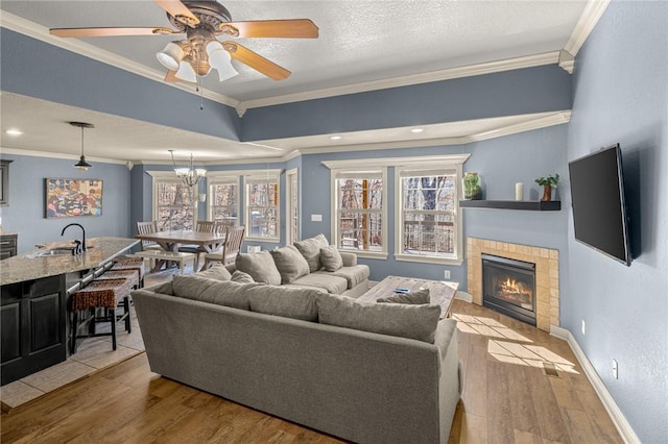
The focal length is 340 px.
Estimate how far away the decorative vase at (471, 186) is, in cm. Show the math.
Edge pixels: (472, 172), (472, 200)
True size ≈ 38.3 cm
Apparent size = 200 − 172 = 28 px
Depth = focal length × true size / apparent size = 340 × 38.3 / 28 = 465.1 cm
